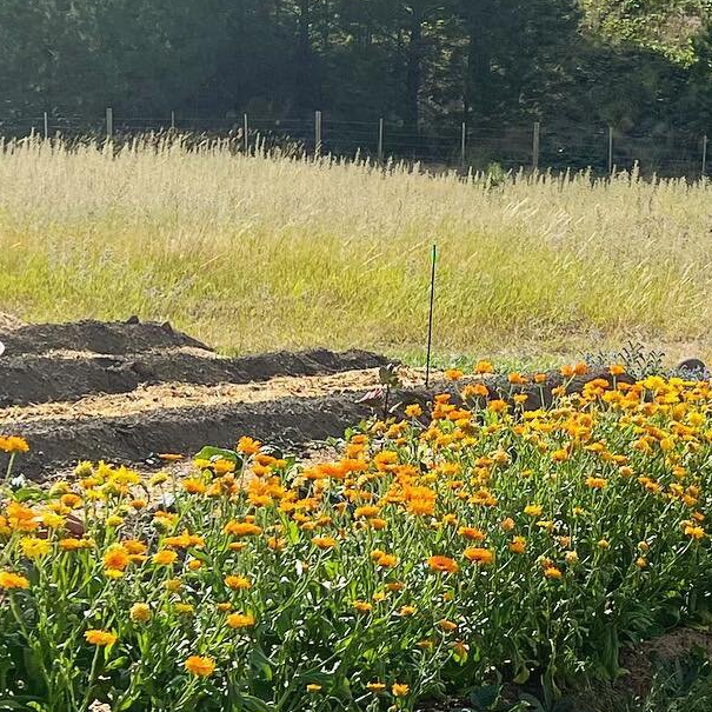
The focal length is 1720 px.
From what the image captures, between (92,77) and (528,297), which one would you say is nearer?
(528,297)

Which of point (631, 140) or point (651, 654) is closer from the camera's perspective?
point (651, 654)

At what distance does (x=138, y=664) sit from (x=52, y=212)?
32.3 feet

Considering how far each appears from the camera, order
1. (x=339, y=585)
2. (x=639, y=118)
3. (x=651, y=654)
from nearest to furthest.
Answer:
(x=339, y=585), (x=651, y=654), (x=639, y=118)

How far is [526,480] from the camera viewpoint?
4.55m

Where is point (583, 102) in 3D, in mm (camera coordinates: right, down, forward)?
(5198, -5786, 38909)

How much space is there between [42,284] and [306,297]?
1755mm

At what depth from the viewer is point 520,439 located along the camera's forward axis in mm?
4906

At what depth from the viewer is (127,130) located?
32.4 metres

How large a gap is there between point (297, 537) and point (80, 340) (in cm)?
606

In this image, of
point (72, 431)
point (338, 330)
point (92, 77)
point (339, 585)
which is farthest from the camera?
point (92, 77)

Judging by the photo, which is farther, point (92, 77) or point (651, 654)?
point (92, 77)

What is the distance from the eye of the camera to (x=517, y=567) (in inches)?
168

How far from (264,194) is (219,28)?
20390 millimetres

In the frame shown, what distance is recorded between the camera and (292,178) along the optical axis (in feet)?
50.0

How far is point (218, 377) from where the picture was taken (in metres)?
8.88

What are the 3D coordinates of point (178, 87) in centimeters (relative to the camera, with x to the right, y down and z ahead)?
(-343, -519, 3321)

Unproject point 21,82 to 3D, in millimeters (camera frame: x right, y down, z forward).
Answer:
(-6228, -5100, 32171)

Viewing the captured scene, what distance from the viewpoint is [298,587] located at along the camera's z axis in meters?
3.57

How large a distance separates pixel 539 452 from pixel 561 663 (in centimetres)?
67

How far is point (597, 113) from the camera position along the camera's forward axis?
38.5m

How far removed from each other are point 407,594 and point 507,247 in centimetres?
889

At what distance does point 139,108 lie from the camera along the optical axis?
33312 millimetres
